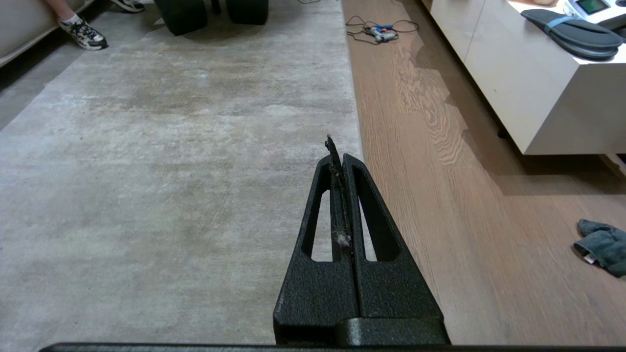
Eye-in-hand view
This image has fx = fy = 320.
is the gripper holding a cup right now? No, there's no cup in the gripper.
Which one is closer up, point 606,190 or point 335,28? point 606,190
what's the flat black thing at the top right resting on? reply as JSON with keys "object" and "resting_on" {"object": "flat black item", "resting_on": "white cabinet"}
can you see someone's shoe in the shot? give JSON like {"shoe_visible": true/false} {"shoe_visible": true}
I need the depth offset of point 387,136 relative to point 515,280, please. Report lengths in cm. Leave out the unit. 39.7
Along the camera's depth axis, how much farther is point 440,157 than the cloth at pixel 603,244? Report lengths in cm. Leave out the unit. 31.0
